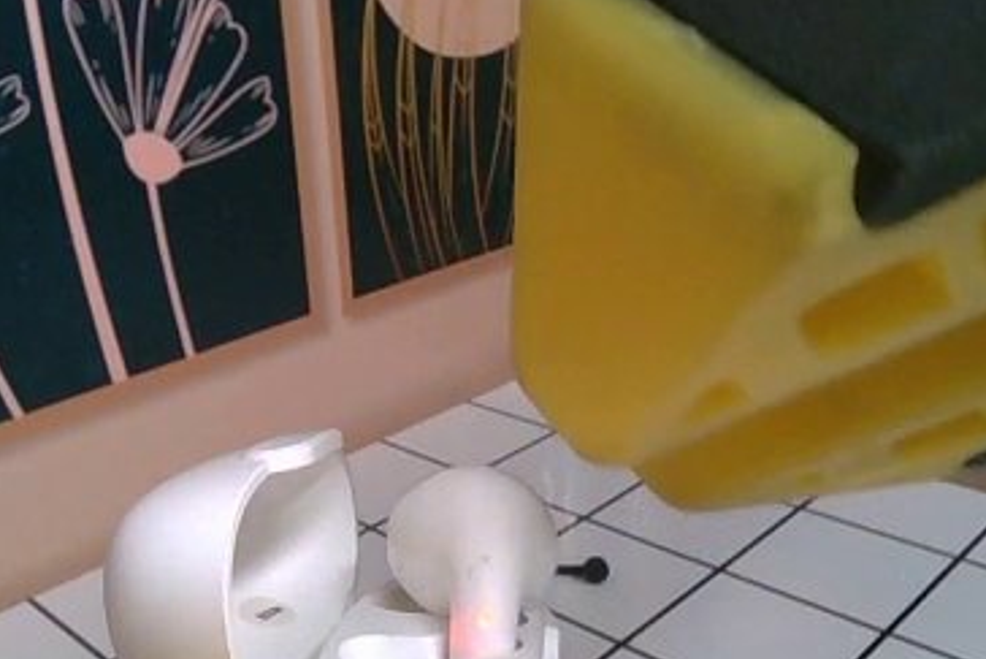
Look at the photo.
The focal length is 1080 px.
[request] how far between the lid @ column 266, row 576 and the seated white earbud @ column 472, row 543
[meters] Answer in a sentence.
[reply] The vector from the lid @ column 266, row 576 to the seated white earbud @ column 472, row 543 has a length of 0.019 m.
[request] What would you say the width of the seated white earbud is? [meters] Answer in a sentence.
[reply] The seated white earbud is roughly 0.015 m across.
